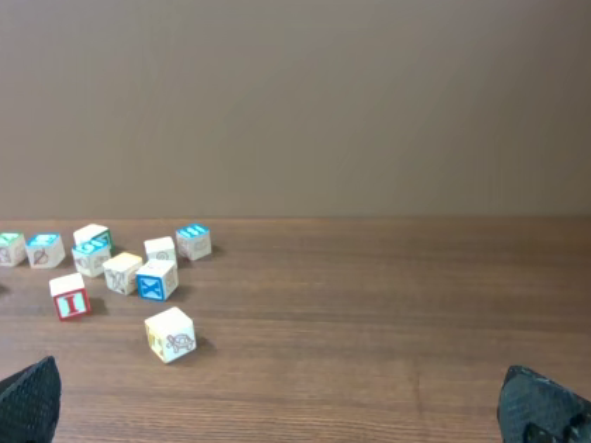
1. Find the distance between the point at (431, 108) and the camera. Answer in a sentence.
The distance between the camera and the point at (431, 108) comes out to 58.2 cm.
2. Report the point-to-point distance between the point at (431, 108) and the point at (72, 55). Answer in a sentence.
Measured in 3D, the distance from the point at (431, 108) to the point at (72, 55) is 45.8 cm.
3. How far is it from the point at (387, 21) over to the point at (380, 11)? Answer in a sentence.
Taking depth into account, the point at (387, 21) and the point at (380, 11) are 1.4 cm apart.
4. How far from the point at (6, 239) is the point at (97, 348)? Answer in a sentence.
A string stretched from the point at (97, 348) to the point at (6, 239) would measure 23.1 cm.
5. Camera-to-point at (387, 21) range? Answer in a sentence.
As far as I can tell, the point at (387, 21) is 54.0 cm from the camera.
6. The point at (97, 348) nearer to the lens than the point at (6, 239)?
Yes
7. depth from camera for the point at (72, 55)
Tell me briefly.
The depth at the point at (72, 55) is 56.1 cm.
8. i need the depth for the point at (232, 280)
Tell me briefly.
The point at (232, 280) sits 49.0 cm from the camera.
